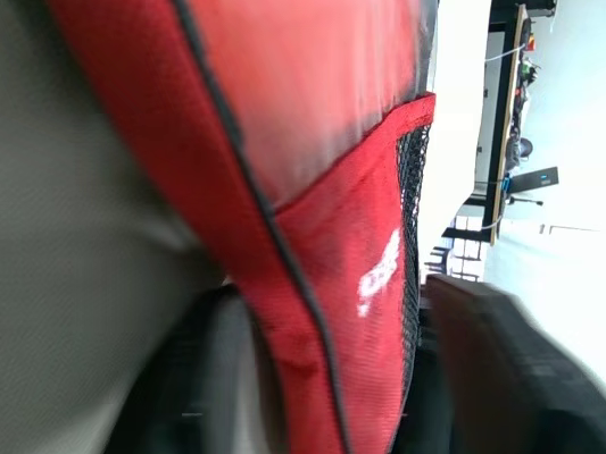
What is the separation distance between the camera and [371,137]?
126 millimetres

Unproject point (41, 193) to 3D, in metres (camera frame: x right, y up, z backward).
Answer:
(-0.042, 0.005, -0.071)

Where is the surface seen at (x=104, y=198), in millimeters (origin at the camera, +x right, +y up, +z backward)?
(-36, 5, -80)

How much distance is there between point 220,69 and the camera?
8.0 centimetres

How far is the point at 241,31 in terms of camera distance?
3.40 inches

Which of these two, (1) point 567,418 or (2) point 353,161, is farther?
(2) point 353,161

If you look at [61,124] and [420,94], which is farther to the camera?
[420,94]

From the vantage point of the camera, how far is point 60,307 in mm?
76

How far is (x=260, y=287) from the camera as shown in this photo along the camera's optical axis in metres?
0.095

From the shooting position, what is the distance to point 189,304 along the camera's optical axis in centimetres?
9.5

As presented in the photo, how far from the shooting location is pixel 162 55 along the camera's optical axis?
73mm

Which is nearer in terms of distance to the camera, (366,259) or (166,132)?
(166,132)

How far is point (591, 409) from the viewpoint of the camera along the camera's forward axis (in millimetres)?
65

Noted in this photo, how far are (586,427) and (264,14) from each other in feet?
0.307

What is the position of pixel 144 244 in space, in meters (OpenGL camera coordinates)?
(-0.032, -0.004, -0.088)

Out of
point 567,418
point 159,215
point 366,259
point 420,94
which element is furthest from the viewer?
point 420,94

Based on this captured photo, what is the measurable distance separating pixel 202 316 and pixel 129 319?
1.5 cm

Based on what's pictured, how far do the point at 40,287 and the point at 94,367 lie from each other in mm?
20

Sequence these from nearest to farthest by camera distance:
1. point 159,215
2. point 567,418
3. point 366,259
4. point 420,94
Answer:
1. point 567,418
2. point 159,215
3. point 366,259
4. point 420,94

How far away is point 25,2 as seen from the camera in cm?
6.7

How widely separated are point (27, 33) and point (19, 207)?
0.027 metres
